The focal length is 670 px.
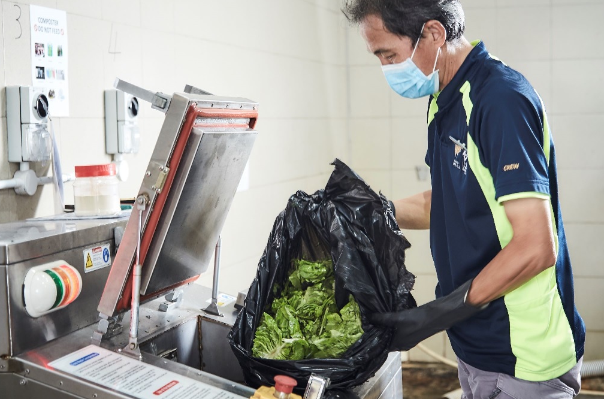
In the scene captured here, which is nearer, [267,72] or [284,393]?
[284,393]

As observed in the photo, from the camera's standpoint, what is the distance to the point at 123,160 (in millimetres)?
2155

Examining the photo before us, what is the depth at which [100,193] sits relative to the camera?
1576mm

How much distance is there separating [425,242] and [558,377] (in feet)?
9.03

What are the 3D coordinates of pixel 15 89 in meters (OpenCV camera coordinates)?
(-0.75, -0.29, 1.74)

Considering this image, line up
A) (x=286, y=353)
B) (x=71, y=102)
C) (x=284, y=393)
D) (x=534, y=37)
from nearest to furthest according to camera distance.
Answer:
(x=284, y=393) → (x=286, y=353) → (x=71, y=102) → (x=534, y=37)

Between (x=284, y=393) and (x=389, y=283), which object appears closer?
(x=284, y=393)

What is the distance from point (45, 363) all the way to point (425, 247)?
322 cm

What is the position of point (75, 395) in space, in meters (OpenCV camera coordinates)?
(-0.40, 0.34, 1.18)

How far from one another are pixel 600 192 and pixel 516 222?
2966 millimetres

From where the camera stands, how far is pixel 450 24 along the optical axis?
153cm

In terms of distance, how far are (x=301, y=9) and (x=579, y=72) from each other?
1679mm

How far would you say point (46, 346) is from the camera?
1292 millimetres

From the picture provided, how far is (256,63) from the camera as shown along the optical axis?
3.08m

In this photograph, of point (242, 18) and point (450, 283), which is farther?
point (242, 18)

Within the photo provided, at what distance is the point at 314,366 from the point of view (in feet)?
4.19

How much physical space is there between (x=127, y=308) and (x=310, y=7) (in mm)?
2733

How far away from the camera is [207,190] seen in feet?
4.58

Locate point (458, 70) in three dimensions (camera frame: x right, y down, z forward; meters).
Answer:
(0.36, -0.30, 1.53)

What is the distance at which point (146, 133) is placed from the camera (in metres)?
2.36

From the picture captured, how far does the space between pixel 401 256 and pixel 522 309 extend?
0.91 feet

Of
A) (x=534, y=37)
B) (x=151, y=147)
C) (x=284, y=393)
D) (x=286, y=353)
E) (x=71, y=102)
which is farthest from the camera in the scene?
(x=534, y=37)

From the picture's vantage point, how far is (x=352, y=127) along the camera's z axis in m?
4.25
